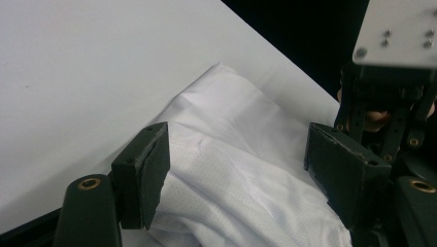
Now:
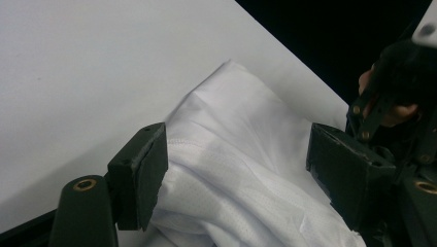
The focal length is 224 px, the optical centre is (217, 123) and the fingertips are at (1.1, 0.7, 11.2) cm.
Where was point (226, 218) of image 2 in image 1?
[214, 220]
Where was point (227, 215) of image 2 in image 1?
[215, 217]
